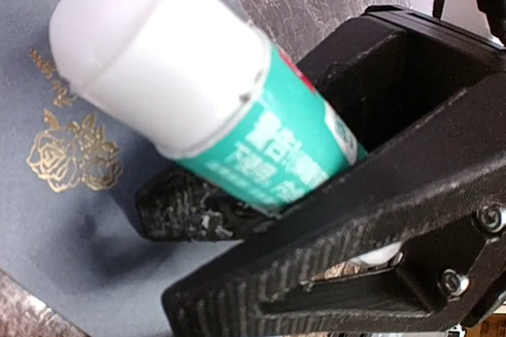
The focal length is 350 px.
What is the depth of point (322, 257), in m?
0.052
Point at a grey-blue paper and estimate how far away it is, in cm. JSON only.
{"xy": [33, 172], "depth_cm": 6.6}
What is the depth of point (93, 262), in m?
0.075
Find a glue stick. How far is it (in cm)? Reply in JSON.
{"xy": [147, 45], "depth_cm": 3.5}
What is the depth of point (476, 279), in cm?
6.0
